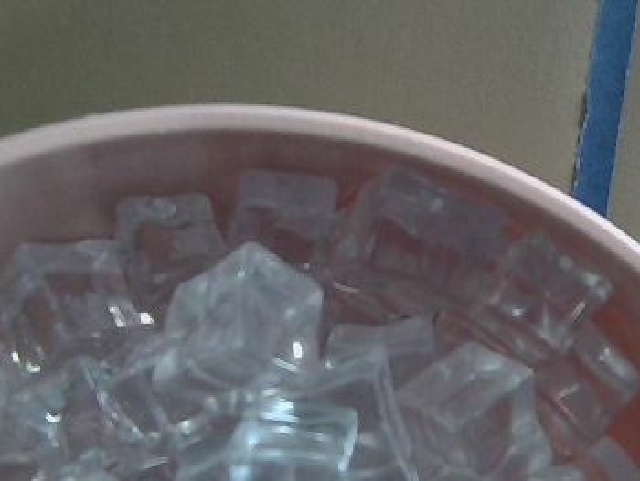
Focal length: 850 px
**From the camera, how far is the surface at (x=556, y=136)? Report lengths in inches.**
8.5

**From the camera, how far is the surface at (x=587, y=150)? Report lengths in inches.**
8.5

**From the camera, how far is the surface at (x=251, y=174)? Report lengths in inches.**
6.8

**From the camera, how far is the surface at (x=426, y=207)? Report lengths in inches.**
6.0

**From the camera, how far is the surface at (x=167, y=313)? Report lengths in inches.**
7.1

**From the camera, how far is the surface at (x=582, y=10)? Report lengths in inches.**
8.2

